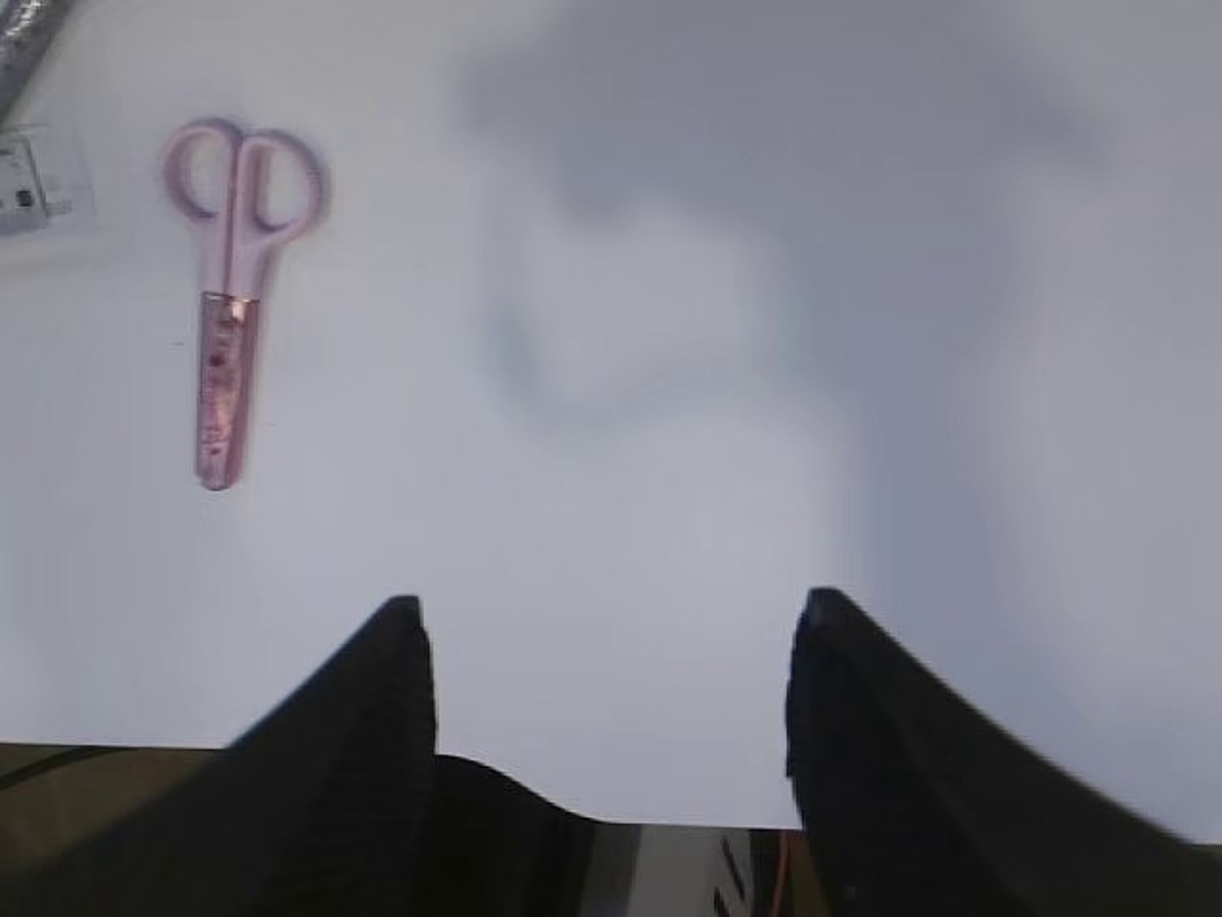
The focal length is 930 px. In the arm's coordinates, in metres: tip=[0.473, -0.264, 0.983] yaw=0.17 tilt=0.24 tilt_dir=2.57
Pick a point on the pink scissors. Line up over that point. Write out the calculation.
Pink scissors: at (235, 285)
Where the gripper would land: (697, 351)
Offset right in the picture ≈ -0.152 m
Offset up in the picture ≈ 0.017 m
Picture right, in the arm's axes = (cos(yaw), sin(yaw)) = (cos(0.17), sin(0.17)) = (0.986, 0.169)
Picture up, in the arm's axes = (-sin(yaw), cos(yaw)) = (-0.169, 0.986)
Move = offset right × picture right + offset up × picture up = -0.152 × (0.986, 0.169) + 0.017 × (-0.169, 0.986) = (-0.153, -0.009) m
Target = tip + move = (0.473, -0.264) + (-0.153, -0.009) = (0.320, -0.273) m
Length of the move = √((-0.153)² + (-0.009)²) = 0.153 m
Lined up before moving (within 0.02 m)? 0.153 ≥ 0.02, so no
